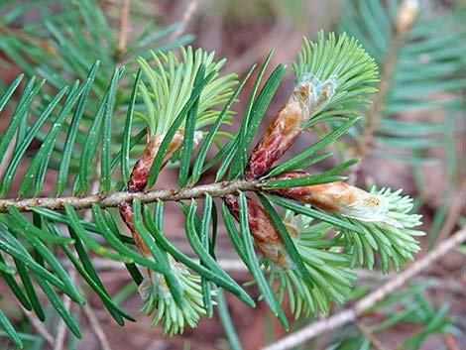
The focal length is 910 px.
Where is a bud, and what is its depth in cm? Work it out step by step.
Location: (353, 201)
Edges: (273, 178), (419, 216)
Size in the image = √((419 − 273)² + (216 − 178)²) = 151 px
Actual size ≈ 3.4 cm
Depth = focal length × actual size ÷ size in the image = 910 × 3.4 ÷ 151 = 20.5 cm
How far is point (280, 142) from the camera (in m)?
0.209
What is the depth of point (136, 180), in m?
0.209
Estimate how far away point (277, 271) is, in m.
0.213
